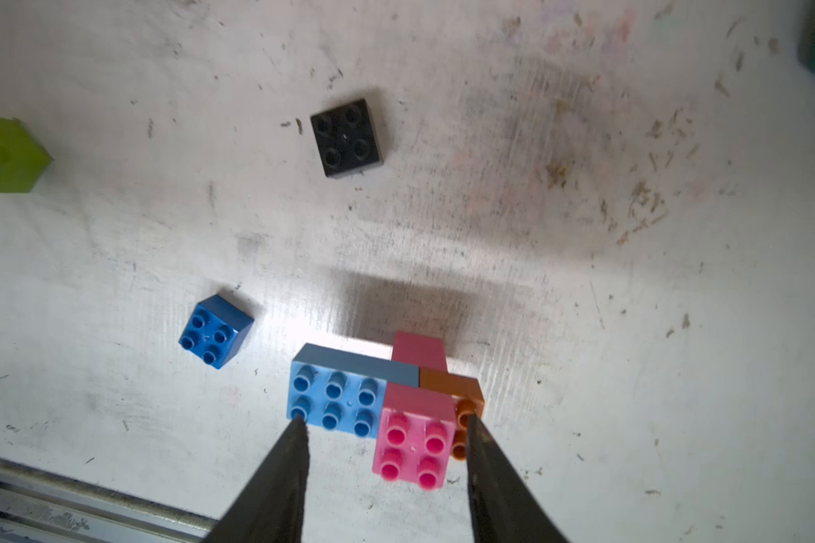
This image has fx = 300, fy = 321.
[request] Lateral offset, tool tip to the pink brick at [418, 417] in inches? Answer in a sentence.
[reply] With respect to the gripper tips, the lateral displacement of the pink brick at [418, 417] is 0.5 inches right.
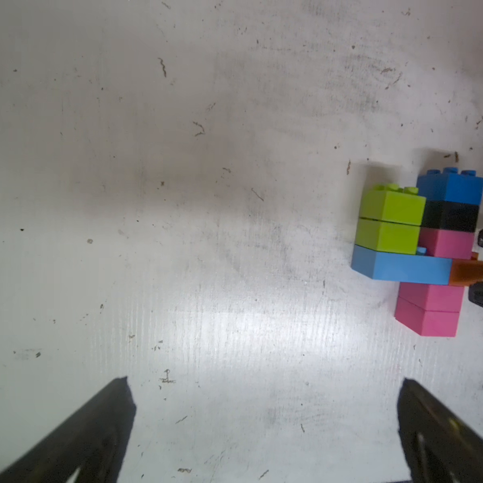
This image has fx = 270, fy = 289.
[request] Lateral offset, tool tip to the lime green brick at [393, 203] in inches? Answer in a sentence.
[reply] With respect to the gripper tips, the lateral displacement of the lime green brick at [393, 203] is 3.6 inches right.
